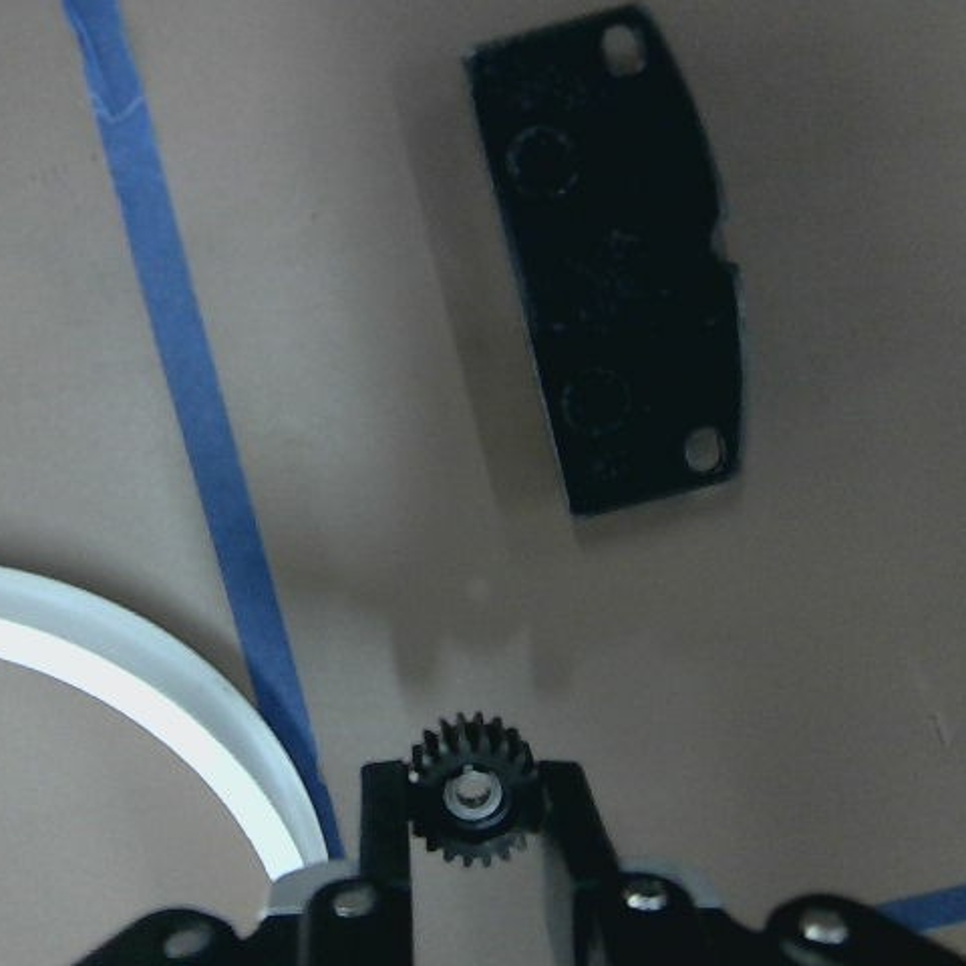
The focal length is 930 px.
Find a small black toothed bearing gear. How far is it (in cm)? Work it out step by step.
Location: (475, 783)
Endpoints: (474, 715), (474, 860)
Size in pixels = 860 - 715 = 145 px
Physical size ≈ 2.2 cm
Distance = focal length · physical size / size in pixels = 930 · 2.2 / 145 = 14.1 cm
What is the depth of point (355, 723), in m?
0.20
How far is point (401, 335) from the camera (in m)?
0.19
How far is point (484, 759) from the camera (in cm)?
14.7
